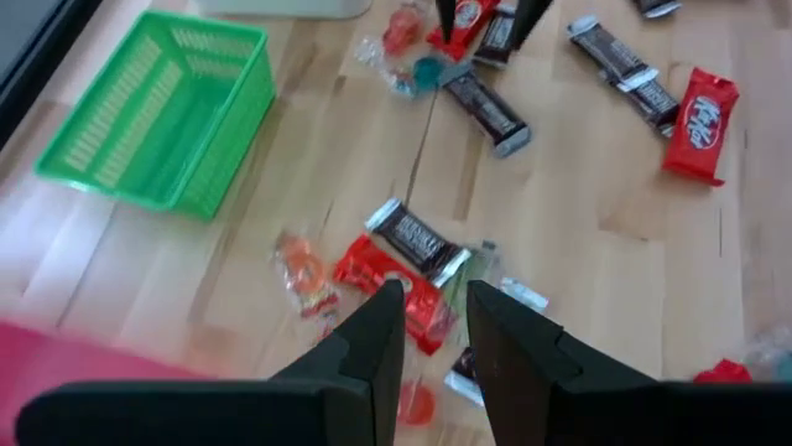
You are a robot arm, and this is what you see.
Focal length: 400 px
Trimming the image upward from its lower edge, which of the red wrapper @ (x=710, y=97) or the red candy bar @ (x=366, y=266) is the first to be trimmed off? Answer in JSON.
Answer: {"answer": "the red candy bar"}
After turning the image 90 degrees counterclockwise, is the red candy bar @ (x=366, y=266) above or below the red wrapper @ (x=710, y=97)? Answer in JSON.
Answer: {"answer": "below"}
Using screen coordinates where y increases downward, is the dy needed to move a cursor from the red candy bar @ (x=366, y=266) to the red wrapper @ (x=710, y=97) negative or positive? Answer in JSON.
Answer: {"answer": "negative"}
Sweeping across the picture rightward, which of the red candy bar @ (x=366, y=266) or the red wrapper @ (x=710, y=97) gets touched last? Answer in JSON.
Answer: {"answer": "the red wrapper"}
